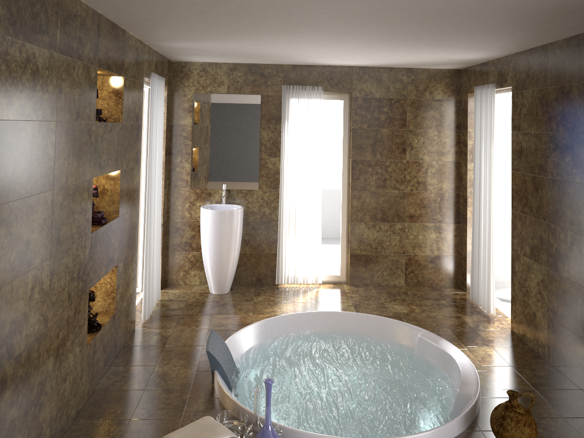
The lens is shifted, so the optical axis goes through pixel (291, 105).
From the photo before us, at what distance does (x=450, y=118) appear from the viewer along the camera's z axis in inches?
225

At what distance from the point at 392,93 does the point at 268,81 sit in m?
1.44

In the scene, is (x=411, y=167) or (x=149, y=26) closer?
(x=149, y=26)

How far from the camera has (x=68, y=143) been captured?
109 inches

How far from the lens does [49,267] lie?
256 cm

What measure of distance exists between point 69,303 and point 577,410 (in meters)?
3.24

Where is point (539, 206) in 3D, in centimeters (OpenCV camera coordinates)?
(202, 82, 401)

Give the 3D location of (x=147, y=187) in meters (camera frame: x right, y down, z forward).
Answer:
(-1.31, 0.74, 4.48)

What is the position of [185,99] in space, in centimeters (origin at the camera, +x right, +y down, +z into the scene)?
(-121, -7, 558)

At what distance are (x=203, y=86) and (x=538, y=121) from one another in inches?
135

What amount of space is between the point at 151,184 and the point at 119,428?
81.9 inches

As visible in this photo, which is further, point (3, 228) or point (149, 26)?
point (149, 26)

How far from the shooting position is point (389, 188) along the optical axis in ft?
18.5

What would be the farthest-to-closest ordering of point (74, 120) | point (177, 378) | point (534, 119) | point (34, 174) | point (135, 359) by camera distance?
point (534, 119) > point (135, 359) > point (177, 378) > point (74, 120) > point (34, 174)

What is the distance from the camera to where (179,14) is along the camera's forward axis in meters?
3.21

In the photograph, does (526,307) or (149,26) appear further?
(526,307)

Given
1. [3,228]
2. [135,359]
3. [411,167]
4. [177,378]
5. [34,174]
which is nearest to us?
[3,228]

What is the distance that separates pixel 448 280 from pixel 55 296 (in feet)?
14.4

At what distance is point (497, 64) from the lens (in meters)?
4.83

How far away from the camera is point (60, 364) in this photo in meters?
2.74

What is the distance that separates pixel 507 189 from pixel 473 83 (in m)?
1.20

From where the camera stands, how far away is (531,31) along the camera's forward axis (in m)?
3.49

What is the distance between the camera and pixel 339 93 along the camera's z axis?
19.0 feet
